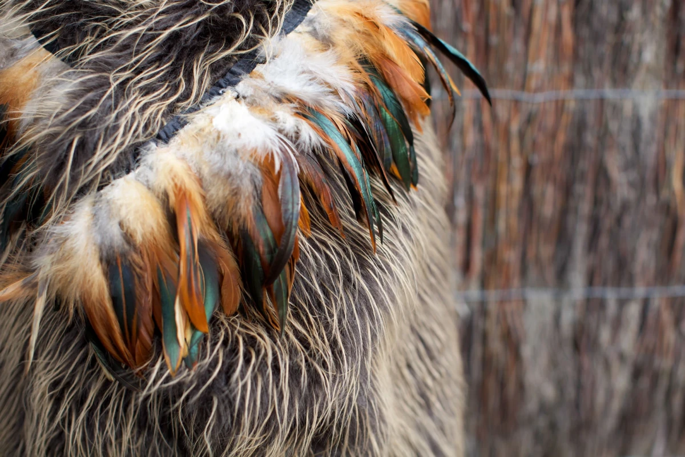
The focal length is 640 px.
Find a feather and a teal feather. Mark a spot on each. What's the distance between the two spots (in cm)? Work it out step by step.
Feather: pixel (189, 262), depth: about 40.3 cm
Teal feather: pixel (350, 164), depth: about 43.7 cm
Gap across the image: about 12.0 cm
Depth gap = 43.7 - 40.3 = 3.4 cm
Total distance = sqrt(gap across the image^2 + depth gap^2) = sqrt(12.0^2 + 3.4^2) = 12.5 cm
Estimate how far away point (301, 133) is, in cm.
42.9
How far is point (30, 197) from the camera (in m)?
0.434
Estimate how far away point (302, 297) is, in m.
0.457
